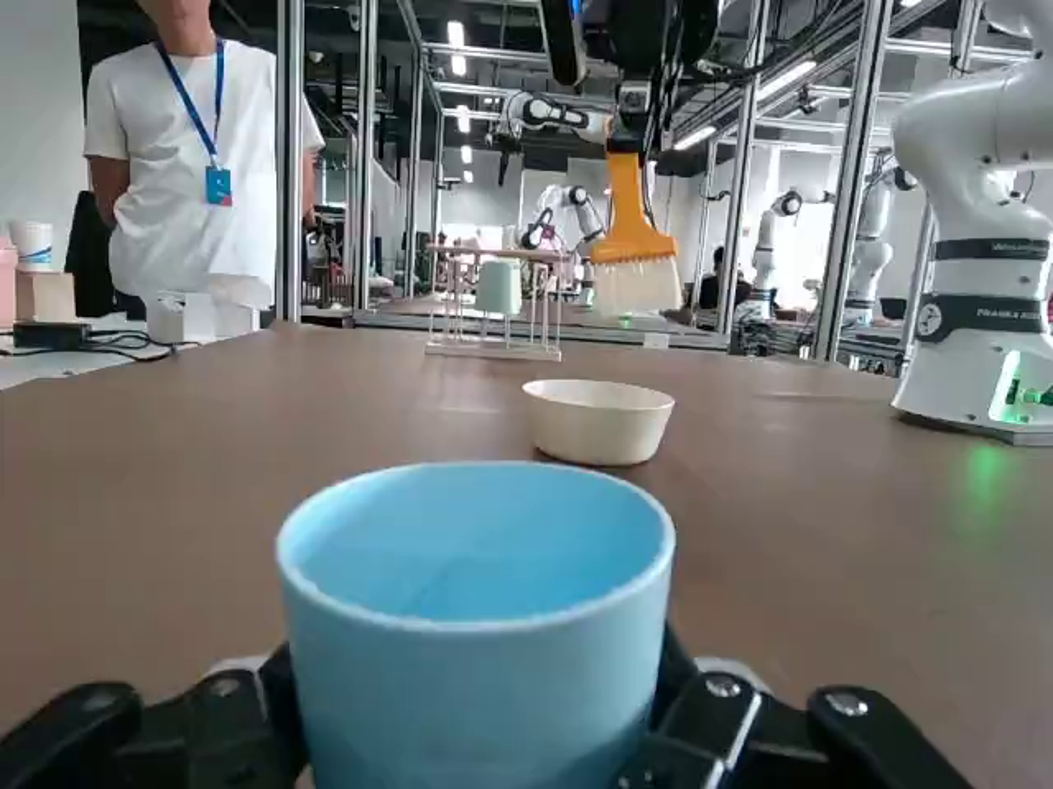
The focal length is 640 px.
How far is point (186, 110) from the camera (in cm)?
141.6
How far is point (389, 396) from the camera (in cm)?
66.9
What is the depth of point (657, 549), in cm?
11.9
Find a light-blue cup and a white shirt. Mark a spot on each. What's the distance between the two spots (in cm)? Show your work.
Light-blue cup: at (477, 604), depth ≈ 14.9 cm
White shirt: at (173, 245), depth ≈ 149.6 cm
Difference in the image plane ≈ 92.8 cm
Depth difference = 149.6 − 14.9 = 134.7 cm
Total distance = √(difference in the image plane² + depth difference²) = √(92.8² + 134.7²) = 163.6 cm
